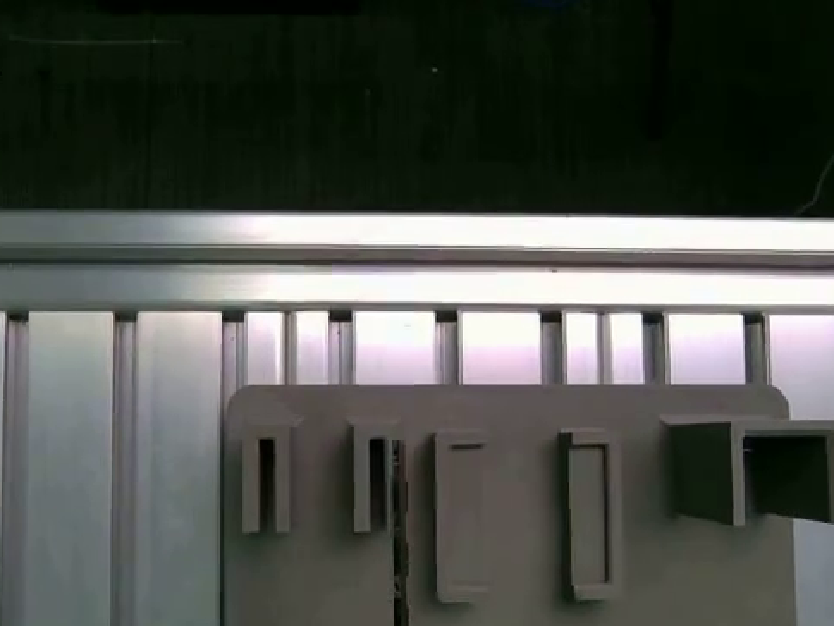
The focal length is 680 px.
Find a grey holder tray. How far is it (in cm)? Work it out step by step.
Position in the image: (602, 549)
Edge pixels: (224, 597), (793, 597)
Apparent size = 793 − 224 = 569 px
Real size ≈ 20.8 cm
Distance = focal length × real size ÷ apparent size = 680 × 20.8 ÷ 569 = 24.9 cm
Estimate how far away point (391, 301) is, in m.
0.254
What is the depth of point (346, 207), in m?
1.077
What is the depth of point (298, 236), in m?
0.253
